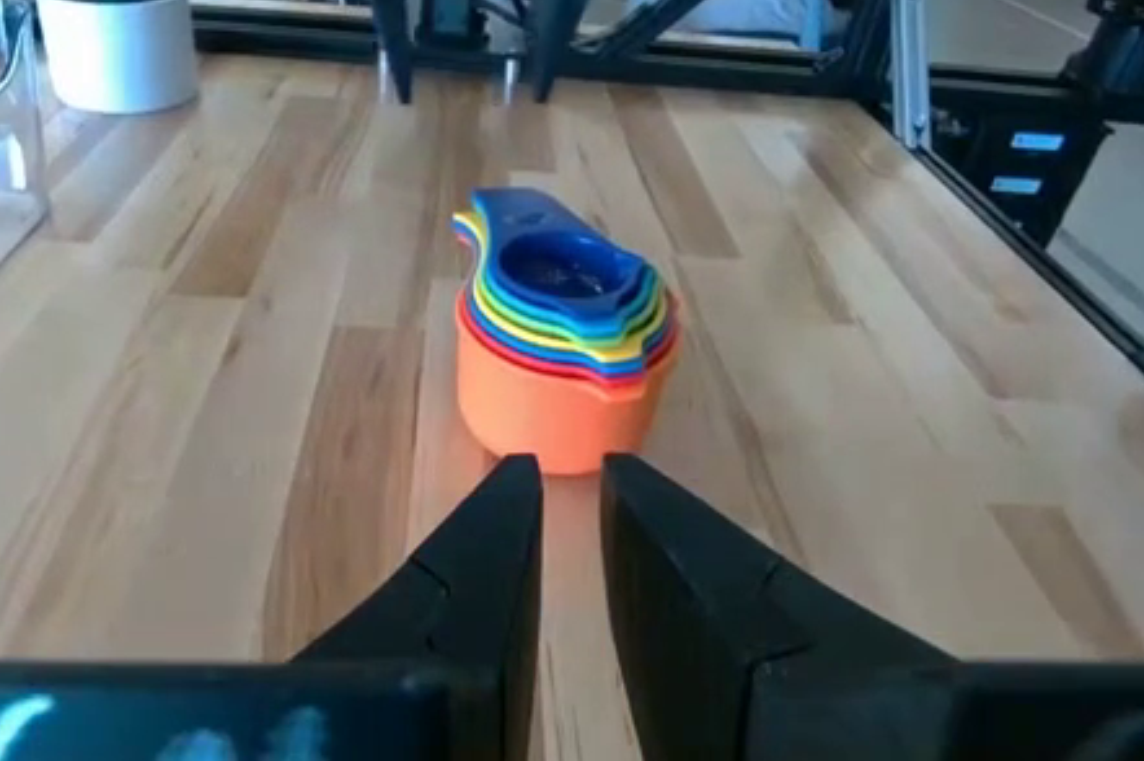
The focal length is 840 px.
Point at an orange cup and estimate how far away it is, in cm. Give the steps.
Pixel: (557, 418)
Edges: (458, 392), (654, 409)
Span in pixels = sqrt((654 - 458)**2 + (409 - 392)**2) = 197 px
Physical span ~ 7.4 cm
Distance from the camera = focal length * physical span / span in pixels = 840 * 7.4 / 197 = 31.6 cm
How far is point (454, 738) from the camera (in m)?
0.036
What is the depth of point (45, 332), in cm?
37.3
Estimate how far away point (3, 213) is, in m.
0.456
